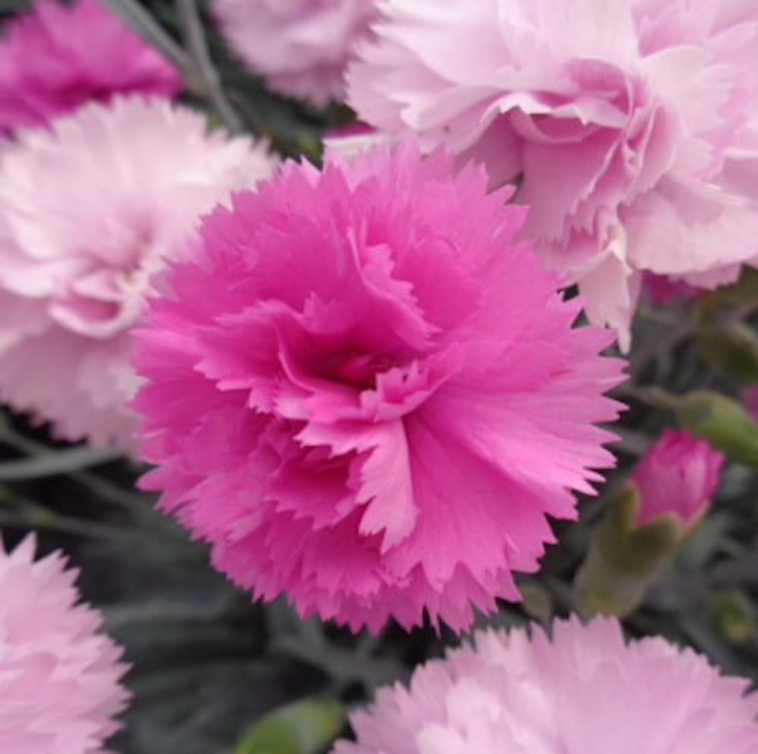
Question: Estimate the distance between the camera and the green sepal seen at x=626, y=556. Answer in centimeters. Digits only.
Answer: 15.2

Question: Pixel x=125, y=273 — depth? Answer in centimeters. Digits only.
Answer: 17.5

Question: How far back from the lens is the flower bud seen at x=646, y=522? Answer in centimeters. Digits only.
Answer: 14.8

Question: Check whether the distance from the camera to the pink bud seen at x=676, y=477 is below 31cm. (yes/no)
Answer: yes

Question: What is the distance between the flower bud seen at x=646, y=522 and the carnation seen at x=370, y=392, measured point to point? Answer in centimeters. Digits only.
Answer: 4.7

